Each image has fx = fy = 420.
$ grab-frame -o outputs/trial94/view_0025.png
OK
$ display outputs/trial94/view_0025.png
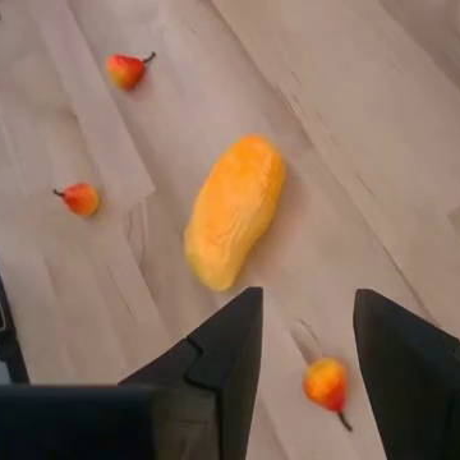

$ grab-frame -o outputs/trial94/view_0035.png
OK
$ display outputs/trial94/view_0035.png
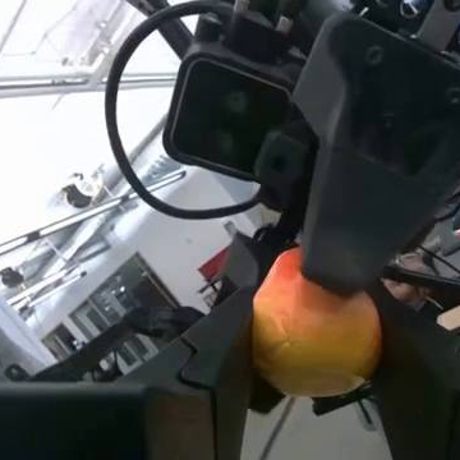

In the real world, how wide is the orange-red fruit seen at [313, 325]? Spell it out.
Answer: one inch
